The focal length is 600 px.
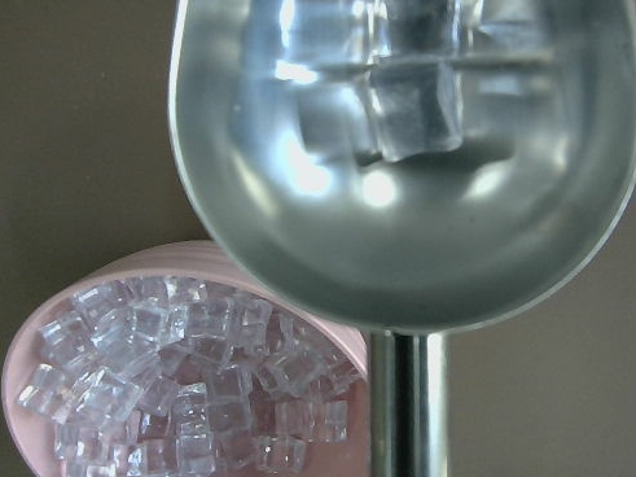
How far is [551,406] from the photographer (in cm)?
39.0

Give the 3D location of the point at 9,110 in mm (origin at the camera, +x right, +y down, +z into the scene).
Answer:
(-172, -71, 345)

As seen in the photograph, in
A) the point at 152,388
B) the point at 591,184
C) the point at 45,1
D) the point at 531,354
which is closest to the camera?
the point at 591,184

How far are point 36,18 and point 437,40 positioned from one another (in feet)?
0.86

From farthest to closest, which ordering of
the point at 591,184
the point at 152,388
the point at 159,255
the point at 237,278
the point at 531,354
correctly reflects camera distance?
the point at 531,354 > the point at 152,388 > the point at 159,255 > the point at 237,278 > the point at 591,184

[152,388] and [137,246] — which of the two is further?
[137,246]

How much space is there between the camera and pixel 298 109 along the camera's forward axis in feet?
0.44

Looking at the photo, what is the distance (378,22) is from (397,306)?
0.214 feet

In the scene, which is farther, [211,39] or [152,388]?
[152,388]

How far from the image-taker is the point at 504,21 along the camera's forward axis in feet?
0.44

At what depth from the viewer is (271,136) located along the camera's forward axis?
0.439 ft

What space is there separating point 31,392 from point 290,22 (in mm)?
260

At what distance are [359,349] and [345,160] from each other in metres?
0.17

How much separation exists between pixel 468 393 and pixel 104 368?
0.23 meters

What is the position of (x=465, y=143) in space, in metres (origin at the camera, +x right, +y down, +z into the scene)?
(0.032, -0.021, 0.128)

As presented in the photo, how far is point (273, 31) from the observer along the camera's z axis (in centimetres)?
13.6

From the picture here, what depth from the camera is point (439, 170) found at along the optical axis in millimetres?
128

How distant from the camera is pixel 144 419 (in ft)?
1.17

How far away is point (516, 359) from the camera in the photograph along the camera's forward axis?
0.38m

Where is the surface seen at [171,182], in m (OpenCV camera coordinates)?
(-0.085, -0.033, 0.352)

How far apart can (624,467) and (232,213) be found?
398mm

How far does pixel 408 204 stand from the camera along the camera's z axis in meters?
0.13

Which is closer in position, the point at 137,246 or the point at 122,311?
the point at 122,311
